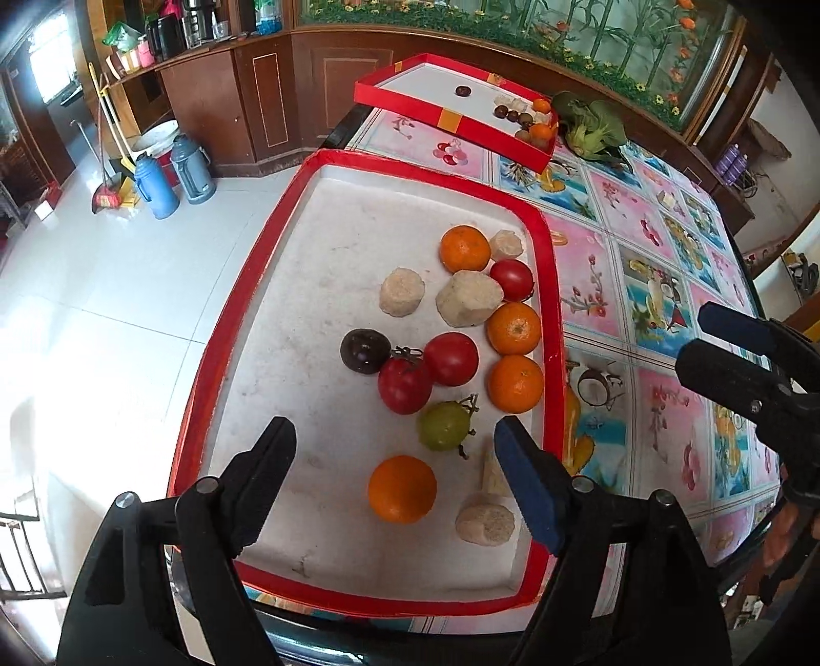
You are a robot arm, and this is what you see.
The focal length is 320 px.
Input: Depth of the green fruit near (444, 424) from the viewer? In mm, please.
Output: 160 millimeters
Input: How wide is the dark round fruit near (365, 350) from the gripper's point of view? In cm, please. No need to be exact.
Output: 3 centimeters
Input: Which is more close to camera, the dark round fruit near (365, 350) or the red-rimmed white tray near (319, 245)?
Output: the dark round fruit
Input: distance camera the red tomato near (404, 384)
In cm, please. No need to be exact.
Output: 16 centimeters
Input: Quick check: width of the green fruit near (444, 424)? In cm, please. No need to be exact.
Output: 3 centimeters
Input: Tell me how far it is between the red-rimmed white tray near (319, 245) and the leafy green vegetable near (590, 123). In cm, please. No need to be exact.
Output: 41 centimeters
